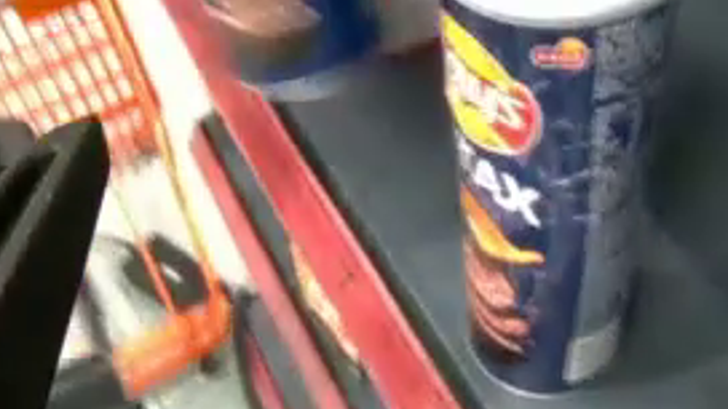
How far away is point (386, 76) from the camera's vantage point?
49.1 centimetres

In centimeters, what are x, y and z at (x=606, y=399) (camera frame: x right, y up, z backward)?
(9.9, -7.9, -35.6)

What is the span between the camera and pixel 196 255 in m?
1.53

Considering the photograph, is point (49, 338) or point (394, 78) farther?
point (394, 78)

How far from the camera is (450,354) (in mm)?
377

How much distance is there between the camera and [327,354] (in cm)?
91.7

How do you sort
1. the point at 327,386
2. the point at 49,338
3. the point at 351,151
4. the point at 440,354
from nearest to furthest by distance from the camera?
1. the point at 49,338
2. the point at 440,354
3. the point at 351,151
4. the point at 327,386

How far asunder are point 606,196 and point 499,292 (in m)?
0.07

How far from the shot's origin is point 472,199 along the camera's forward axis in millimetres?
295

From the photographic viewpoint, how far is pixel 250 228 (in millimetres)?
1035

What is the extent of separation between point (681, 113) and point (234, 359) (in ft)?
3.77

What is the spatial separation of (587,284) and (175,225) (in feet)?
4.47

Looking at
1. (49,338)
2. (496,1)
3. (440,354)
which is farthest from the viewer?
(440,354)

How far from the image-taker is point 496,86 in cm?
23.5

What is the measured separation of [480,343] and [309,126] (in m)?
0.17

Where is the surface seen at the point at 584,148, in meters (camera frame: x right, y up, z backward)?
(0.061, 0.016, -0.240)

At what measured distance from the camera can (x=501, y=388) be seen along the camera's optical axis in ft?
1.19

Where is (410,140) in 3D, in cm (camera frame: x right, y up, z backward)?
(2.5, 3.4, -45.6)

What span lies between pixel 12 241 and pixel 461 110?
18.4 centimetres

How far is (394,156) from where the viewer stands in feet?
1.48

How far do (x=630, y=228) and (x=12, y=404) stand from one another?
22.5 cm

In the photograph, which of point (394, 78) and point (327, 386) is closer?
point (394, 78)
